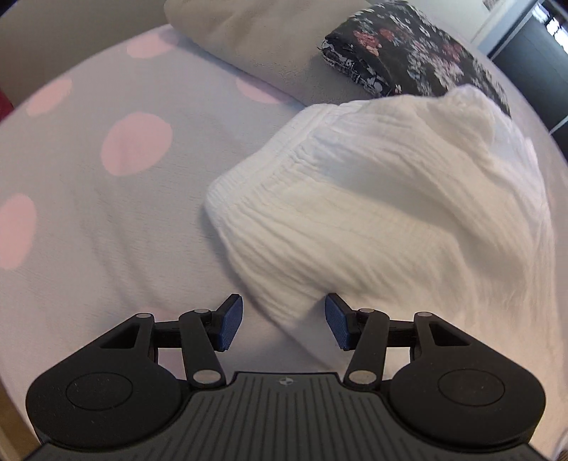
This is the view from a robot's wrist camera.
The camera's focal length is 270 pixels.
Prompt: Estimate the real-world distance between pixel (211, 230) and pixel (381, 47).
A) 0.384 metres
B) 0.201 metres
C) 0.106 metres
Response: B

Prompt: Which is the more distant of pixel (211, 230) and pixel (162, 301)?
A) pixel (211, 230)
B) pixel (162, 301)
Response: A

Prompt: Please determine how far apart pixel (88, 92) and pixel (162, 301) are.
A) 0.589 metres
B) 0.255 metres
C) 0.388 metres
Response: B

